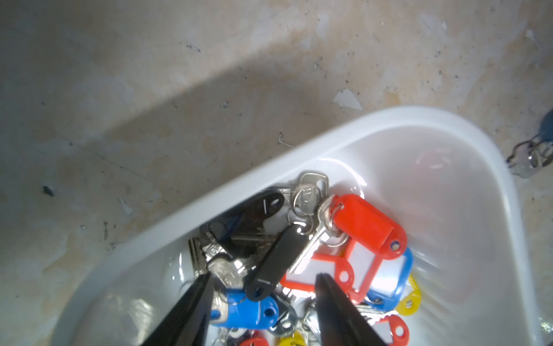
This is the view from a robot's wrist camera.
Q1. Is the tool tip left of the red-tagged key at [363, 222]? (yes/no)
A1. Yes.

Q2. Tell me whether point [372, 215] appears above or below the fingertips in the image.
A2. Point [372, 215] appears above the fingertips in the image.

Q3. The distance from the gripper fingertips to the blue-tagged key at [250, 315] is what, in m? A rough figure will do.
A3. Distance is 0.04 metres.

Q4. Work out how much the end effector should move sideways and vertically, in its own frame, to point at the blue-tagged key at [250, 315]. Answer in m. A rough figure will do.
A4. You'd move 0.01 metres to the left and 0.04 metres down.

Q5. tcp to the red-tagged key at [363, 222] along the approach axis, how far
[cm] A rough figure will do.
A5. Something like 3 centimetres.

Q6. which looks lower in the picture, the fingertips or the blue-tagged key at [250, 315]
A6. The blue-tagged key at [250, 315] is lower in the picture.

